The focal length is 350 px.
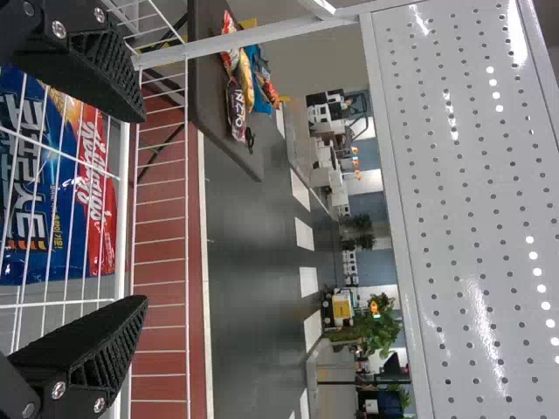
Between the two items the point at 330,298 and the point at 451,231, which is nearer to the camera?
the point at 451,231

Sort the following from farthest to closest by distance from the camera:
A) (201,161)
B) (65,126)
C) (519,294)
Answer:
(201,161) > (65,126) > (519,294)

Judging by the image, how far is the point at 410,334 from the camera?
34.2cm

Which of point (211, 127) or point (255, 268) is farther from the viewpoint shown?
point (255, 268)

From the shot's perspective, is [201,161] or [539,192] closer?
[539,192]

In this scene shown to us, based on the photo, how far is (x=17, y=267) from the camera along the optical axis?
37.7 cm

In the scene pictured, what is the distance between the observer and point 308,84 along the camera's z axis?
2347mm

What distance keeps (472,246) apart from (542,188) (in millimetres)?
92

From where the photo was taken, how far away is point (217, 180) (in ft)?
10.793

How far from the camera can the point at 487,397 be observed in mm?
315

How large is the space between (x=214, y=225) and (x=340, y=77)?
165.2cm

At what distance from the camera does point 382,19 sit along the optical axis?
0.425 metres

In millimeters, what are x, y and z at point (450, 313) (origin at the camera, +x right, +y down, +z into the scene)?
(165, 106, 338)

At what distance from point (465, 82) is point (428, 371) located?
31.2 centimetres

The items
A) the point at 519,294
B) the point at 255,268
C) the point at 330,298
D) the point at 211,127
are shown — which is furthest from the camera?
the point at 330,298

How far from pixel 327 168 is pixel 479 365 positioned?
23.722ft

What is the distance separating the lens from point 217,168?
332.7cm

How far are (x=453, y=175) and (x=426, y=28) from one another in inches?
7.31

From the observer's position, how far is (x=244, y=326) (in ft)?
11.150

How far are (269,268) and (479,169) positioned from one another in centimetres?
406.8

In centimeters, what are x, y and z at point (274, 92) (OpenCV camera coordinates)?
(-4.3, -56.5, 168.0)

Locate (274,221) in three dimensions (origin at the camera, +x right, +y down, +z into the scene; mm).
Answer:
(-122, 192, 4803)

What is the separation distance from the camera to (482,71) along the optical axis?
38.3cm
